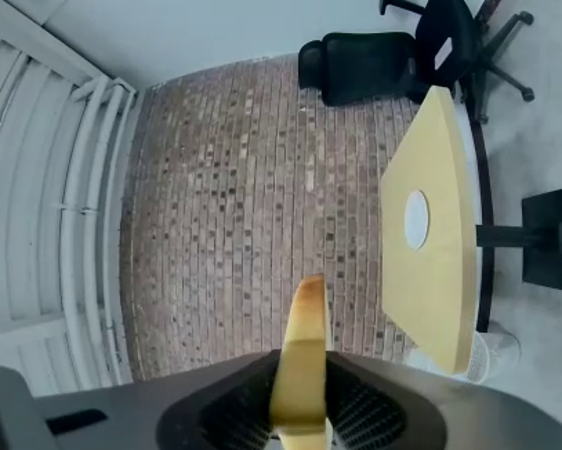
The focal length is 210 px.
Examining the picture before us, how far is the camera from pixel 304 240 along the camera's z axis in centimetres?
118.9

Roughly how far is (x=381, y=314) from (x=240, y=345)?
0.90 metres

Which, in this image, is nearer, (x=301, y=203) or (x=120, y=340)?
(x=301, y=203)

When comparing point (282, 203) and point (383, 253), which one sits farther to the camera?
point (282, 203)

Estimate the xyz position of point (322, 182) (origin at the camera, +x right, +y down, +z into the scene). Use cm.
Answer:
(23.9, -25.1, 121.2)

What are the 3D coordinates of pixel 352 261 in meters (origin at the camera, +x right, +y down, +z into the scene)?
(0.403, 0.201, 1.112)

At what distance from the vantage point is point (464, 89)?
3.190 ft

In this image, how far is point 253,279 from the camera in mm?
1225

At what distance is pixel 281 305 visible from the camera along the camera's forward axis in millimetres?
1167

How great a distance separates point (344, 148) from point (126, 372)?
8.124 ft

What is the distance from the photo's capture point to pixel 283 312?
3.796ft

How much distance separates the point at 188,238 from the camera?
1.36m

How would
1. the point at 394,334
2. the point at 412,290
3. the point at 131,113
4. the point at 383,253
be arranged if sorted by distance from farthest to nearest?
the point at 131,113 → the point at 394,334 → the point at 383,253 → the point at 412,290

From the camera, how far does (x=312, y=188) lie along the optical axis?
122.0cm

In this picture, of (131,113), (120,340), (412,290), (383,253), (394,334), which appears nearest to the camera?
(412,290)

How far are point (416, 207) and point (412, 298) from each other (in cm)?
26.7

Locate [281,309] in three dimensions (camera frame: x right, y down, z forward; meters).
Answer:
(-0.006, 0.499, 1.163)

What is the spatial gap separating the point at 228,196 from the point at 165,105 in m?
1.10

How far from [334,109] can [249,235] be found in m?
0.97

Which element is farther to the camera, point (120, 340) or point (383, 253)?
point (120, 340)

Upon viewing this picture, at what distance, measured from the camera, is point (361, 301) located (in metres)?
1.07

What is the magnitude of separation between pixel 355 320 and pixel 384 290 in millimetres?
341

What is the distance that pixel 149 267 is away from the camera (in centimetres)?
141.8
